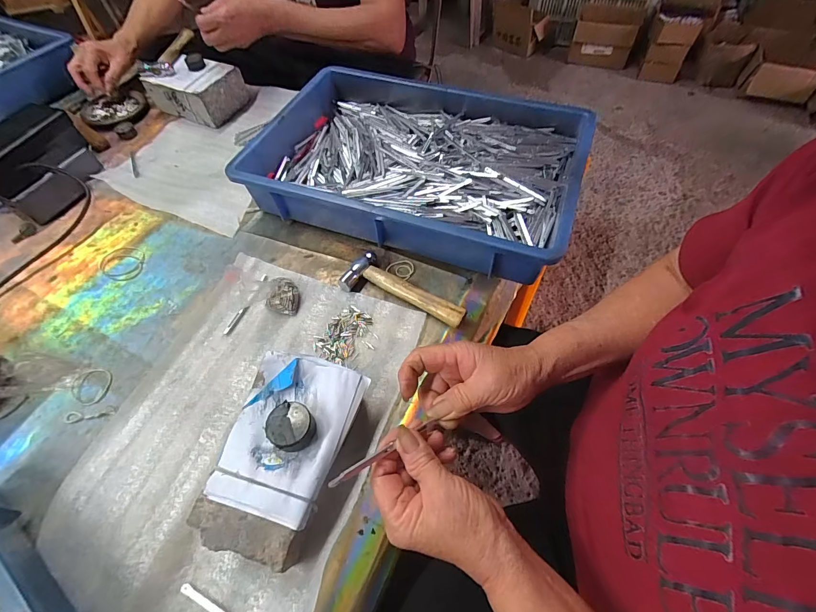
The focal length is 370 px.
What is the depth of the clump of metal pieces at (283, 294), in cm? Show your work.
Edge pixels: (283, 278), (283, 314)
Physical size ≈ 4.5 cm
Size in pixels = 314 − 278 = 36 px
Depth = focal length × physical size ÷ size in pixels = 370 × 4.5 ÷ 36 = 46.2 cm
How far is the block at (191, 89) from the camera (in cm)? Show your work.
Edge pixels: (141, 76), (242, 109)
Physical size ≈ 19.7 cm
Size in pixels = √((242 − 141)² + (109 − 76)²) = 106 px
Depth = focal length × physical size ÷ size in pixels = 370 × 19.7 ÷ 106 = 68.8 cm
